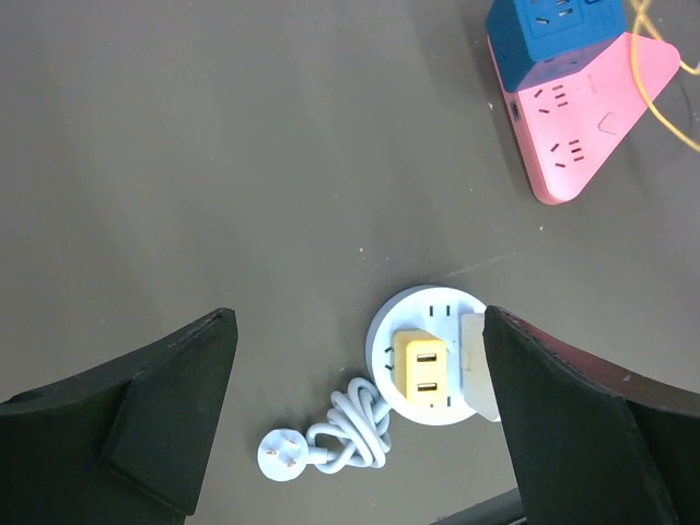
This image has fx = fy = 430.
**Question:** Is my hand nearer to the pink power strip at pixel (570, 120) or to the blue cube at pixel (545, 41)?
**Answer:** It's the blue cube.

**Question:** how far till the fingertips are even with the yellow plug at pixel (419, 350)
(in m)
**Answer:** Around 0.045 meters forward.

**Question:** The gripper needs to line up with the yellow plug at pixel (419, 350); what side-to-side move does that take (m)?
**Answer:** From here, 0.037 meters right.

